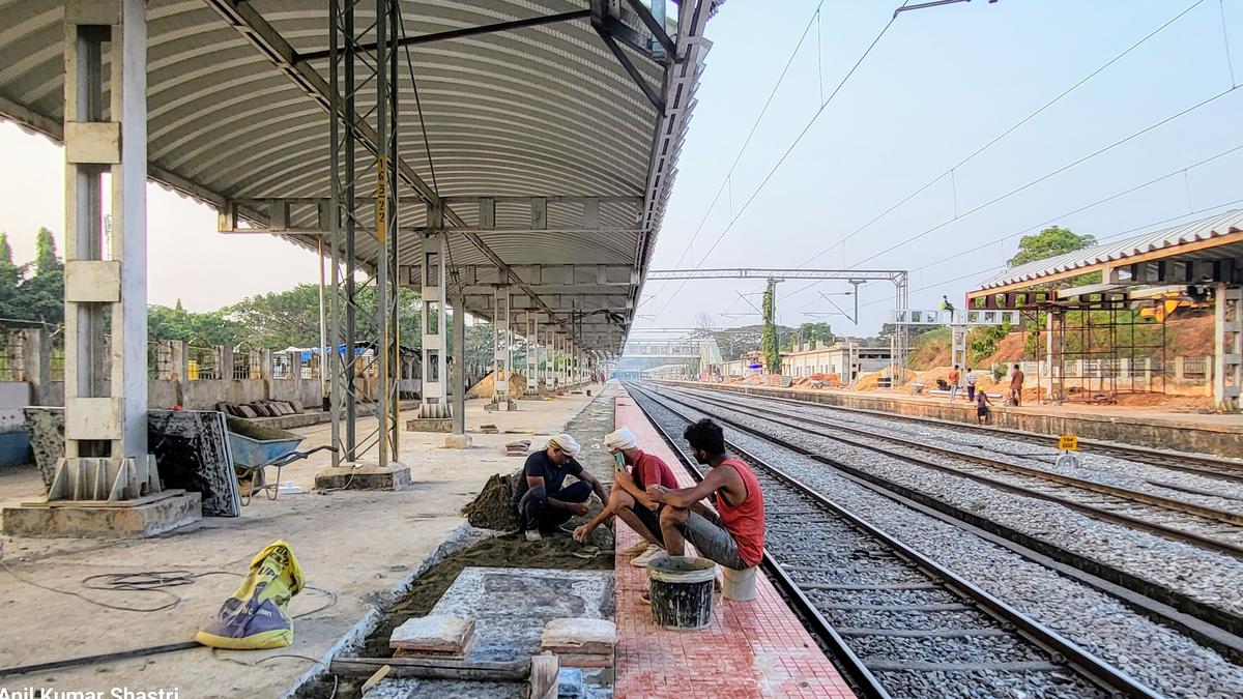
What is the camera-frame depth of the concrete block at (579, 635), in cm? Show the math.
Opposite edges: (541, 635), (617, 636)
Physical size across the view ≈ 35.2 cm
Size in the image = √((617 - 541)² + (636 - 635)²) = 76 px
Focal length ≈ 740 px
Distance = focal length × physical size / size in the image = 740 × 35.2 / 76 = 342.7 cm
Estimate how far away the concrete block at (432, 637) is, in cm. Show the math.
Opposite edges: (391, 633), (473, 634)
Physical size across the view ≈ 38.3 cm
Size in the image = √((473 - 391)² + (634 - 633)²) = 82 px
Distance = focal length × physical size / size in the image = 740 × 38.3 / 82 = 345.6 cm
